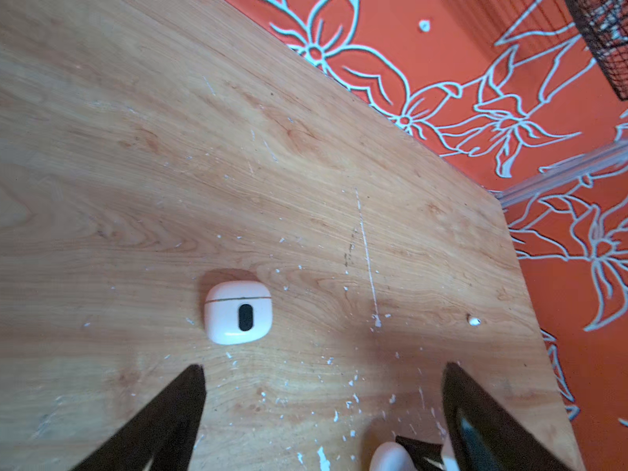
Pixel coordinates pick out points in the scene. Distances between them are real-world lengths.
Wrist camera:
- distance from point 614,236 to point 506,336: 0.380 meters
- farther from lens, point 324,413 or point 20,205: point 324,413
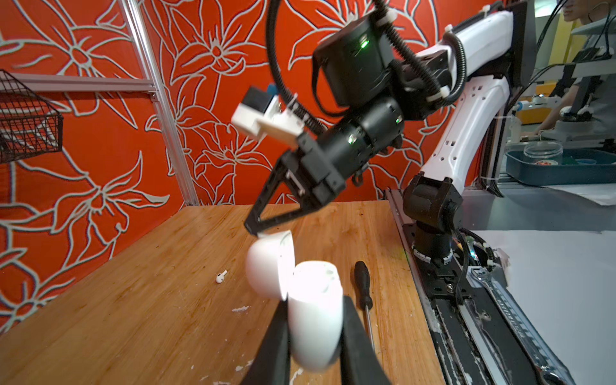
- distance from point 513,174 to point 199,92: 1.045 meters
- farther from lens, point 320,197 or point 440,258: point 440,258
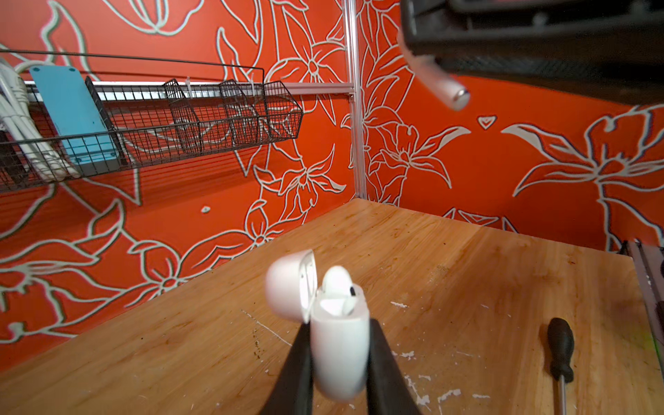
- distance from point 545,388 to point 372,208: 0.591 meters
- farther from lens, point 264,243 or point 183,121: point 264,243
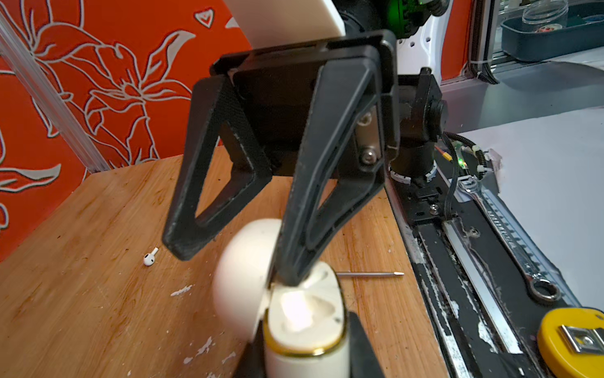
- distance from point 514,146 to point 1,123: 0.985 meters
- farther from lens, point 514,146 or point 75,343: point 514,146
